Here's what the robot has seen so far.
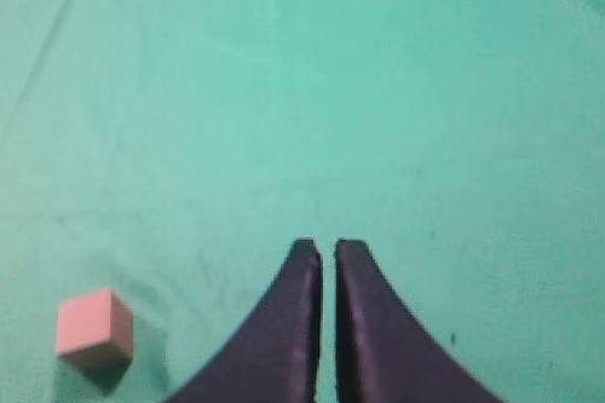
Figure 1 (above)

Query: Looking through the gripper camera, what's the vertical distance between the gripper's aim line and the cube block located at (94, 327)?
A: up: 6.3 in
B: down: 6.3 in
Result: B
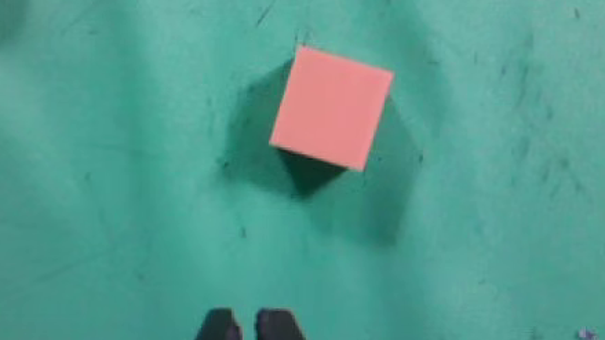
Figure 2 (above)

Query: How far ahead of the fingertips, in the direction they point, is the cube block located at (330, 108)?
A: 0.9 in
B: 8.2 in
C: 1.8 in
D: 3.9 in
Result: D
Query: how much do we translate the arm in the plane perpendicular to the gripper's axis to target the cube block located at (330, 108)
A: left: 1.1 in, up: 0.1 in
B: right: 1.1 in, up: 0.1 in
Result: B
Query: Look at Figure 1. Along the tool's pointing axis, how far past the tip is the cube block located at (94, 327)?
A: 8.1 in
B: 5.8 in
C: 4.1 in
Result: B
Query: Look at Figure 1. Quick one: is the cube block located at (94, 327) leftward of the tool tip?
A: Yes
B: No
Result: A
